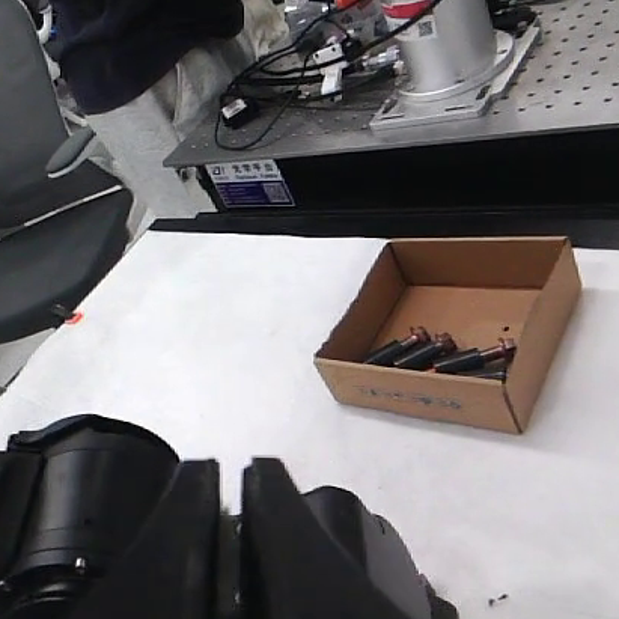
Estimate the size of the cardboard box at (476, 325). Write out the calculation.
Actual size ≈ 15.6 cm
Edge pixels: (351, 305), (561, 339)
Apparent size = √((561 - 351)² + (339 - 305)²) = 213 px
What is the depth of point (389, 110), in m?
0.788
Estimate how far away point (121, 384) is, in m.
0.757
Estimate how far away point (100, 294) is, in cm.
91.7
